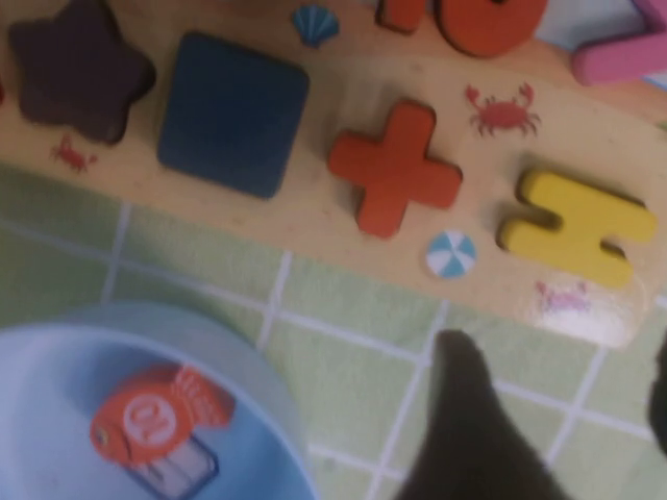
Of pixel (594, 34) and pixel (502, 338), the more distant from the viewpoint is pixel (502, 338).
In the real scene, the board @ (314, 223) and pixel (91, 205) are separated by 0.07 metres, point to point.
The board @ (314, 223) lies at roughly 0.18 metres from the camera.
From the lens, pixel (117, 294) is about 0.20 metres away.
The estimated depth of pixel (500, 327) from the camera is 0.19 metres.
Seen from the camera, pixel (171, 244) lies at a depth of 0.19 metres.
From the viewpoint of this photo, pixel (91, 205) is 0.19 metres away.
